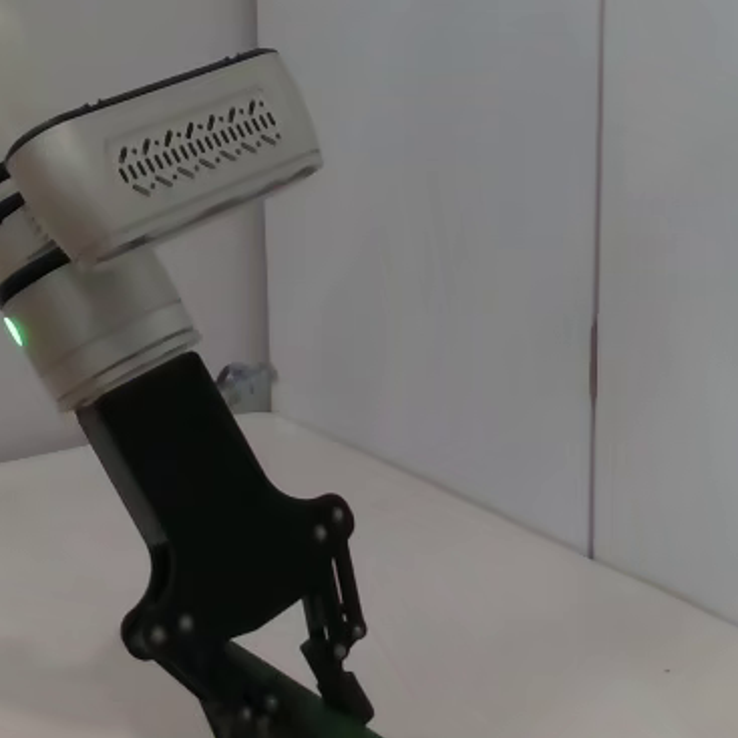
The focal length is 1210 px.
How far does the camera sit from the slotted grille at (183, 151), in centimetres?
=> 41.6 cm
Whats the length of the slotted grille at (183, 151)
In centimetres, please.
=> 6.0 cm
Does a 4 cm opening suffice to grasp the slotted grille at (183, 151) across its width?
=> Yes
